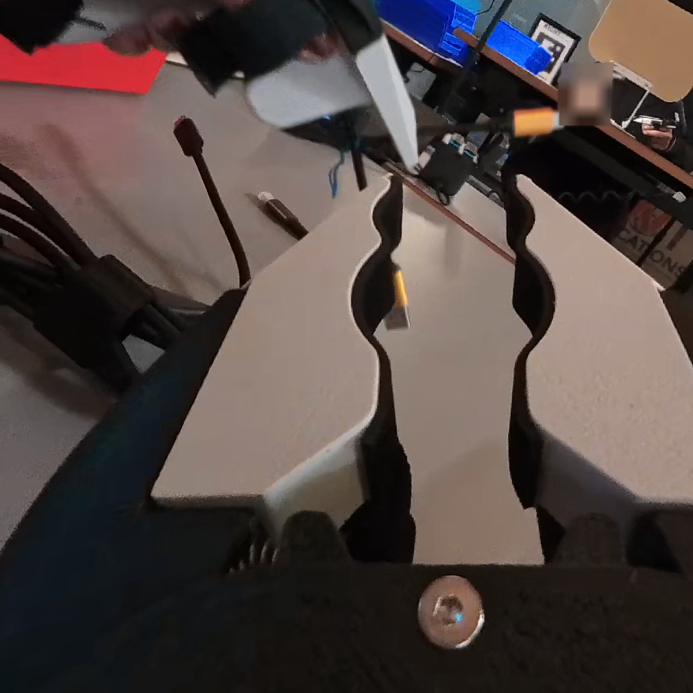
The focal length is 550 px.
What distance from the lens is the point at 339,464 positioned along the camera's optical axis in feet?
0.245

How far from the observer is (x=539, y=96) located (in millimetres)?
1610

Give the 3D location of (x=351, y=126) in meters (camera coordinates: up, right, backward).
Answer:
(0.111, 0.004, -0.263)

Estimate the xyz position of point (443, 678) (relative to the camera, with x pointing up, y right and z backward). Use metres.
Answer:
(-0.027, 0.009, -0.052)

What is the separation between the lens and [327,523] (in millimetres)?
68

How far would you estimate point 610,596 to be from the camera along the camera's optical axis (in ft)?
0.175

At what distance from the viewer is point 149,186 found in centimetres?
32.4

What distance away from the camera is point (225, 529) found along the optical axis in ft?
0.231

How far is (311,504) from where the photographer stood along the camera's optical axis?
7.4cm

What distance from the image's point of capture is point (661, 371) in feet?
0.243

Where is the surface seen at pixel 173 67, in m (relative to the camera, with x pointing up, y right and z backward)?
(0.254, -0.150, -0.490)

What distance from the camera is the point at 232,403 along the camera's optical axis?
8.3cm
